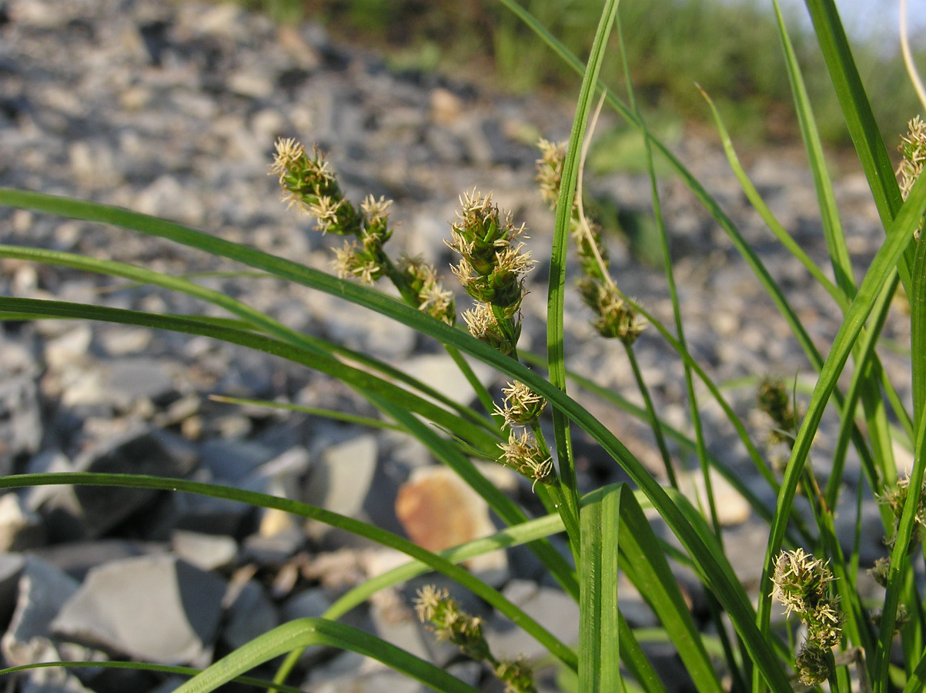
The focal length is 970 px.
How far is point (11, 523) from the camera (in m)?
0.220
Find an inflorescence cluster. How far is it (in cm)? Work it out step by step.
Pixel: (590, 256)
Opposite edges: (539, 141), (627, 345)
Apparent size = √((627 − 539)² + (345 − 141)²) = 222 px
Physical size ≈ 3.4 cm
Depth = focal length × physical size / apparent size = 970 × 3.4 / 222 = 14.9 cm
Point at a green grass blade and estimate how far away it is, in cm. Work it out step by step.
Pixel: (767, 211)
Opposite edges: (701, 91), (844, 311)
Apparent size = √((844 − 701)² + (311 − 91)²) = 262 px
Physical size ≈ 4.3 cm
Depth = focal length × physical size / apparent size = 970 × 4.3 / 262 = 15.9 cm
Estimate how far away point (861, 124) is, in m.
0.123
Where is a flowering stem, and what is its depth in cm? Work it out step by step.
Pixel: (559, 496)
Opposite edges: (534, 423), (577, 560)
Apparent size = √((577 − 534)² + (560 − 423)²) = 144 px
Physical size ≈ 1.8 cm
Depth = focal length × physical size / apparent size = 970 × 1.8 / 144 = 12.1 cm
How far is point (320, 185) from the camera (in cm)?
12.5
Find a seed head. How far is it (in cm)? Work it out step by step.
Pixel: (489, 253)
Opposite edges: (469, 194), (510, 314)
Apparent size = √((510 − 469)² + (314 − 194)²) = 127 px
Physical size ≈ 1.5 cm
Depth = focal length × physical size / apparent size = 970 × 1.5 / 127 = 11.5 cm
